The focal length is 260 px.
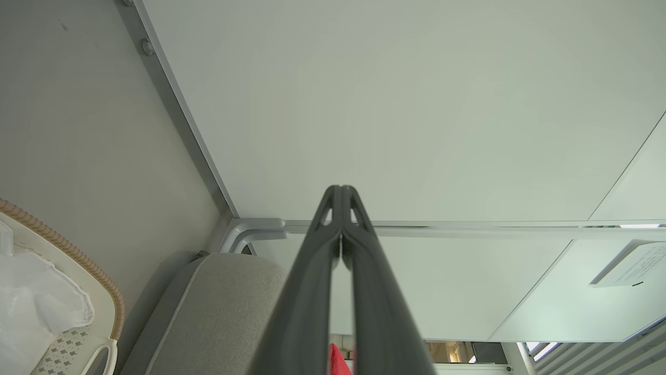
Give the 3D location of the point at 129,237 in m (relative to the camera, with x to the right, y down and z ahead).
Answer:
(-0.451, 0.127, 0.546)

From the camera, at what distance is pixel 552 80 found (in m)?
0.504

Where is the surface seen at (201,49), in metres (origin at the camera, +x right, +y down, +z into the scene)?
(-0.280, -0.277, 0.529)

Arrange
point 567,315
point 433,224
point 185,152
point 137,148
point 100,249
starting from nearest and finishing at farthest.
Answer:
1. point 100,249
2. point 137,148
3. point 185,152
4. point 433,224
5. point 567,315

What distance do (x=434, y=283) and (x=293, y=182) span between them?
726mm

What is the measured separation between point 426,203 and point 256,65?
0.590 m

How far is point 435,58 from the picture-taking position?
50.2 centimetres

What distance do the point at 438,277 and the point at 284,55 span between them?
3.109ft

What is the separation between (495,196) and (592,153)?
239 millimetres

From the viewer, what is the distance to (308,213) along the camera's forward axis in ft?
2.773

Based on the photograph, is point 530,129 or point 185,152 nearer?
point 530,129

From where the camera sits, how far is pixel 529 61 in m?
0.487

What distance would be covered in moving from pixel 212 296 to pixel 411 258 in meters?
0.677

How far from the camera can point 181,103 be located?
61.7 centimetres

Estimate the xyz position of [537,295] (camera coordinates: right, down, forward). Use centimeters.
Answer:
(84.0, 47.4, 102.4)

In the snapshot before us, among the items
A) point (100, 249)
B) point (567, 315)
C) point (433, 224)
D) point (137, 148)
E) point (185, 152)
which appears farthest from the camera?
point (567, 315)

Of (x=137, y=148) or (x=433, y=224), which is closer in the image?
(x=137, y=148)

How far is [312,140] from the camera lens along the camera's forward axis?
2.151 feet

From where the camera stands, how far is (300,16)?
0.476 meters

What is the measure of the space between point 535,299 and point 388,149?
1.008 meters

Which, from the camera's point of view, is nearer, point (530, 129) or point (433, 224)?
point (530, 129)

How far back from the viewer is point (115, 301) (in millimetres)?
361

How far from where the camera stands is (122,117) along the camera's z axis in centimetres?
52.7
